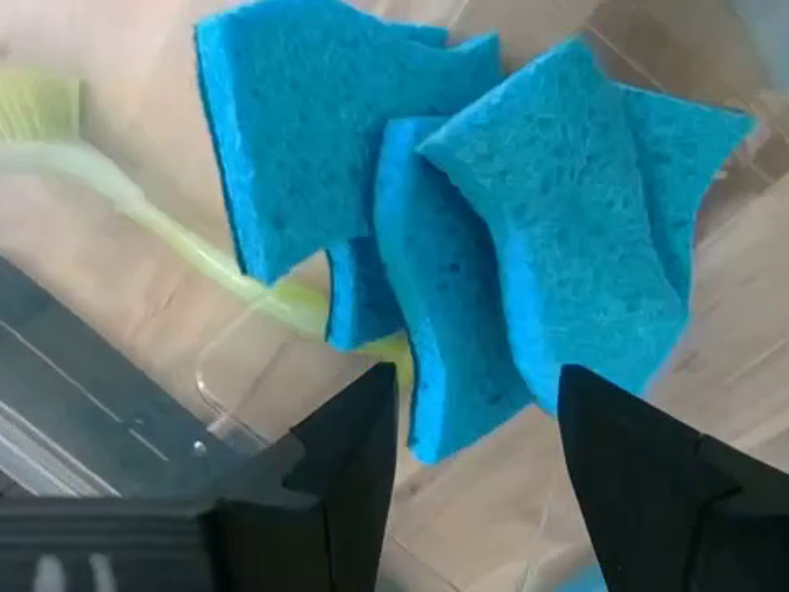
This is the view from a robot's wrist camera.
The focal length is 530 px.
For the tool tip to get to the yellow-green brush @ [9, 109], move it 227 mm left, 55 mm up and 185 mm forward.
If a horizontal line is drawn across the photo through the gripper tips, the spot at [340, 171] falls above it.
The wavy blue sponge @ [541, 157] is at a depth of 141 mm.
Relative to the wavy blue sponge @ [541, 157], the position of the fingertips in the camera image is lower.
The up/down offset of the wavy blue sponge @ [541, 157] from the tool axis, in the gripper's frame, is 43 mm up.
